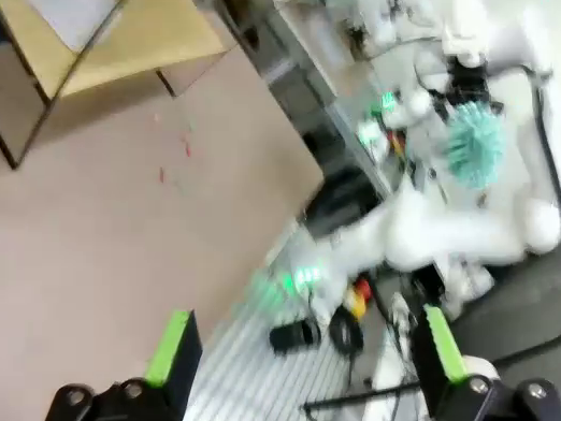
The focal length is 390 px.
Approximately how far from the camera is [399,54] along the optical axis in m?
3.306

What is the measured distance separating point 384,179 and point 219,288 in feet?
5.419

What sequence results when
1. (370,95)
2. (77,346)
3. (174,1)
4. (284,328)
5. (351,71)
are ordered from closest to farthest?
(77,346) < (174,1) < (284,328) < (351,71) < (370,95)

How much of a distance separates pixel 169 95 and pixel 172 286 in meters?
0.404

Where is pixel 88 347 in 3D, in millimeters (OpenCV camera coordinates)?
(-258, 182, 455)

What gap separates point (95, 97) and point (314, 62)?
4.770 feet

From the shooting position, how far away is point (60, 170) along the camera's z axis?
52.2 centimetres

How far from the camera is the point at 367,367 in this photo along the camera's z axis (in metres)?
1.148

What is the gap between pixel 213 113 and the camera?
86.2 cm

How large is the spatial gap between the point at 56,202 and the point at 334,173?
180.2 cm

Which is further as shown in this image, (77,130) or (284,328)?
(284,328)

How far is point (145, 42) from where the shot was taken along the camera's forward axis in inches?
20.35

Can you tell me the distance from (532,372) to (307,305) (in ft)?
8.867

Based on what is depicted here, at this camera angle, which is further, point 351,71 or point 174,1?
point 351,71

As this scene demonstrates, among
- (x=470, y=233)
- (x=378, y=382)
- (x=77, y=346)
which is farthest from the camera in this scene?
(x=378, y=382)

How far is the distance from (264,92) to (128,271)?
28.04 inches

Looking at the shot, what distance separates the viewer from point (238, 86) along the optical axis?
988 millimetres

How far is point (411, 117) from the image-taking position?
2025 millimetres

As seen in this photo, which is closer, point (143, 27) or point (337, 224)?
point (143, 27)

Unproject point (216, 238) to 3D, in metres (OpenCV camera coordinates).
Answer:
(-0.122, 0.054, 0.729)

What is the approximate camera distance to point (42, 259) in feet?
1.483

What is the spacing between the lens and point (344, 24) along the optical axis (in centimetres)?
245.7

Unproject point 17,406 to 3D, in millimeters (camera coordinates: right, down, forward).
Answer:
(-311, 228, 341)
